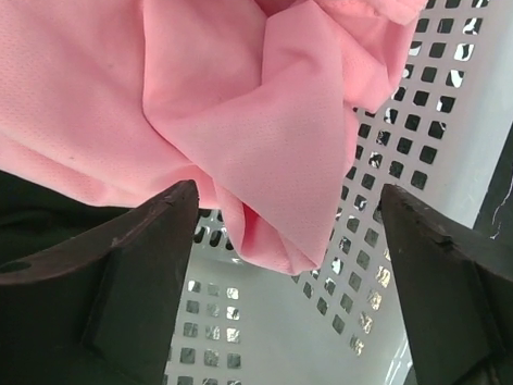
If the camera turned toward the pink cloth at (132, 56) and badly overshot, from which edge of the view would the pink cloth at (132, 56) leave, left or right?
=> right
Which way should the wrist camera pan, right or left, to push the pink cloth at (132, 56) out of the image soonest?
=> right
